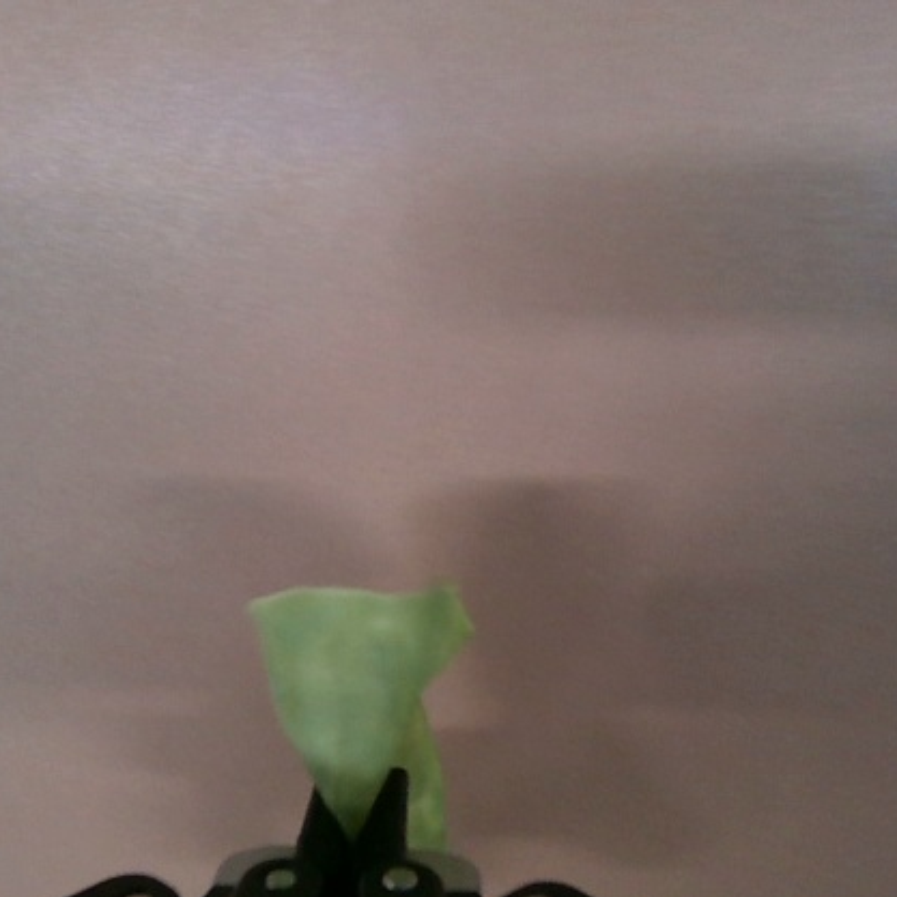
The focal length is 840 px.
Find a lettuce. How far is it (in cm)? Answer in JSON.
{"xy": [353, 678], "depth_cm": 14.4}
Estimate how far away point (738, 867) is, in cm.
22.7
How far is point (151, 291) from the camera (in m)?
0.188
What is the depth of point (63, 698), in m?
0.230
